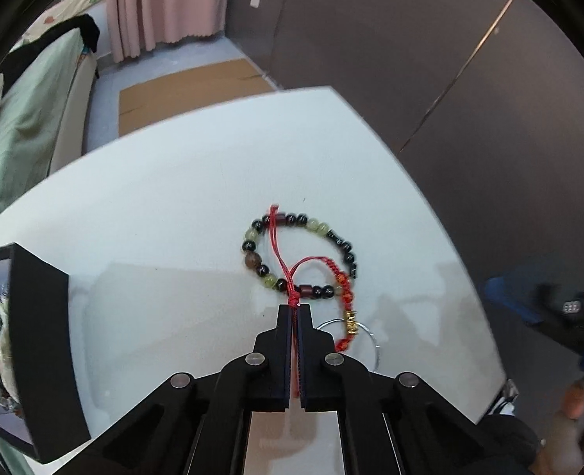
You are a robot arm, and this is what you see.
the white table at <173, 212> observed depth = 14.6 cm
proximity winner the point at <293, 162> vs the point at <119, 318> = The point at <119, 318>
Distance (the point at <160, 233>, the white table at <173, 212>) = 1.7 cm
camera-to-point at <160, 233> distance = 13.8 cm
